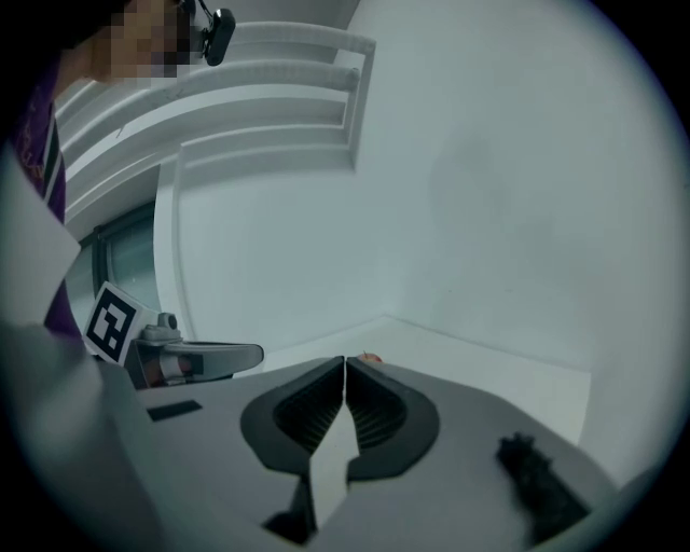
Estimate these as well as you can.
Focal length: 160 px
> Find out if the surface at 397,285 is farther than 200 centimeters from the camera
Nope.
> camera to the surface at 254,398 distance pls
5.2 centimeters.
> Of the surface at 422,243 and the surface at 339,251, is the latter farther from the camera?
Yep.
